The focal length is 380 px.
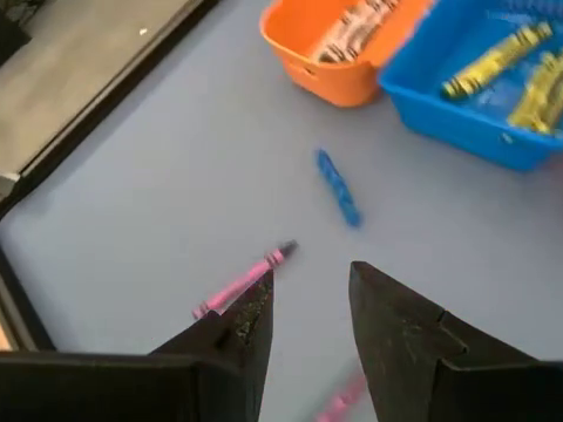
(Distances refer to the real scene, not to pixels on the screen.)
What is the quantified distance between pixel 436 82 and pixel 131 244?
0.285m

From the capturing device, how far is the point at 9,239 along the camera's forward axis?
37.7 centimetres

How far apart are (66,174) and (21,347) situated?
0.179 metres

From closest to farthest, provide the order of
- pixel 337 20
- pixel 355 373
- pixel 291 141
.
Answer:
pixel 355 373 < pixel 291 141 < pixel 337 20

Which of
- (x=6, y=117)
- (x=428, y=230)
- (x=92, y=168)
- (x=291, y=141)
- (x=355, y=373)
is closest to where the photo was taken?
(x=355, y=373)

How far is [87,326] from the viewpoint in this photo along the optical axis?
30.7 centimetres

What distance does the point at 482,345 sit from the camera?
6.2 cm

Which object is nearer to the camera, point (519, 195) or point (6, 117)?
point (519, 195)

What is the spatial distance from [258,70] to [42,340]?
1.009 feet

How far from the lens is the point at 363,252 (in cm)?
26.5

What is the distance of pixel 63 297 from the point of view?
327mm

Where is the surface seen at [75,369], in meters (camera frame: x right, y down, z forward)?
(-0.019, 0.015, 0.034)

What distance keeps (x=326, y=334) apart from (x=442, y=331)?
0.630 feet

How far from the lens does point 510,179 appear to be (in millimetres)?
256

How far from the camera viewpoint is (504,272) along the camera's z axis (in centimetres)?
23.4

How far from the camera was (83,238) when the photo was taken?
1.141ft

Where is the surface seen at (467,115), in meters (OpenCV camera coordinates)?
(0.110, -0.056, 0.228)

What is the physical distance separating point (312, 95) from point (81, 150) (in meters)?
0.253

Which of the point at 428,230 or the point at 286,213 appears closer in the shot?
the point at 428,230

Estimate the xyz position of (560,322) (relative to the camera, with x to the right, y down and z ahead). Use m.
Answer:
(0.156, 0.063, 0.216)

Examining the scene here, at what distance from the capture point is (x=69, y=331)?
31.0 centimetres

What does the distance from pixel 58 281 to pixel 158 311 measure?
11.6cm

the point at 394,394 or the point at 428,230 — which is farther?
the point at 428,230
